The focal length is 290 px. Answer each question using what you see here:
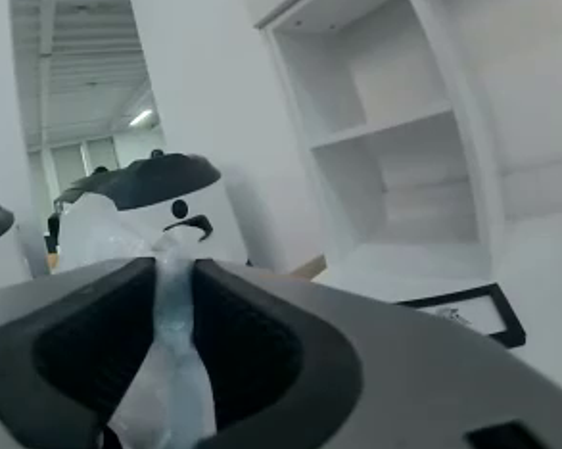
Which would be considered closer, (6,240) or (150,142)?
(6,240)

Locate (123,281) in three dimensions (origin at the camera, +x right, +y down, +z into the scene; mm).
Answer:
(-49, 21, 88)

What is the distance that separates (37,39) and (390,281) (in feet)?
10.392

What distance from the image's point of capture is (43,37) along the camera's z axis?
157.9 centimetres

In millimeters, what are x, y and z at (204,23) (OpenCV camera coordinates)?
(-275, -807, 964)

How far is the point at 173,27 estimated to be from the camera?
1111 millimetres

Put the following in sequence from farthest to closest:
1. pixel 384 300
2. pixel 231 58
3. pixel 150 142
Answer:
pixel 150 142
pixel 231 58
pixel 384 300

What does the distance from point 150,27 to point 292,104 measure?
53.23 inches

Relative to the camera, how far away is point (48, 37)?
5.352 feet

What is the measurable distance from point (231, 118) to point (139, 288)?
1.078 metres

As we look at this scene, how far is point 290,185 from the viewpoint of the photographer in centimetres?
99.2

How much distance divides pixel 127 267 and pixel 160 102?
1.646m

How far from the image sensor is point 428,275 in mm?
506

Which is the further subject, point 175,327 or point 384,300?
point 384,300

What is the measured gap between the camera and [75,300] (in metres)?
0.071

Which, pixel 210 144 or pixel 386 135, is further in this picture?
pixel 210 144

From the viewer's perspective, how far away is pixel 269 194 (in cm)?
107.9

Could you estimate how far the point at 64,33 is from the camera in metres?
1.838

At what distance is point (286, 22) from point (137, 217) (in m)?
0.608

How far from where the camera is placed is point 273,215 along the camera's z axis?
110.6 cm

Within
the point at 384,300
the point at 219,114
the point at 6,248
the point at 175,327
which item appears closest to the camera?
the point at 175,327

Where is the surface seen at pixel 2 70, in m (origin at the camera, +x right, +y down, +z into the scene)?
(-1.387, -0.690, 0.867)

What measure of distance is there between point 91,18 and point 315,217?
2705mm
